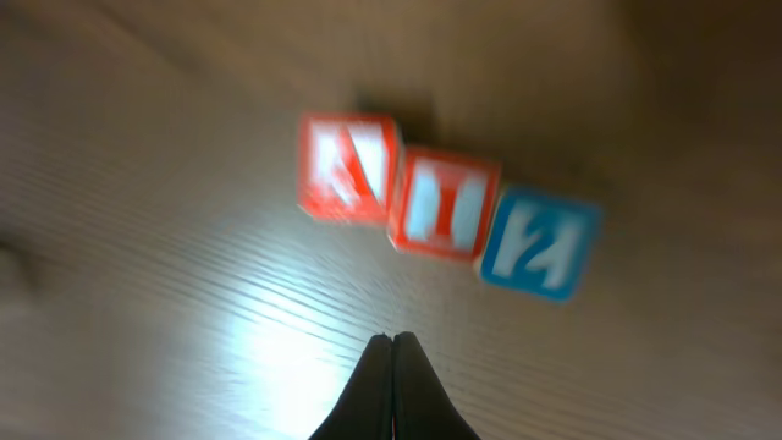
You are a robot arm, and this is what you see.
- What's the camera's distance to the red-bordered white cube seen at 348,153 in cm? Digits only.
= 12.7
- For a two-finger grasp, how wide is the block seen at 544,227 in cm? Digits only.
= 3.1
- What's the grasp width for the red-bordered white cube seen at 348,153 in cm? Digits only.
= 3.1
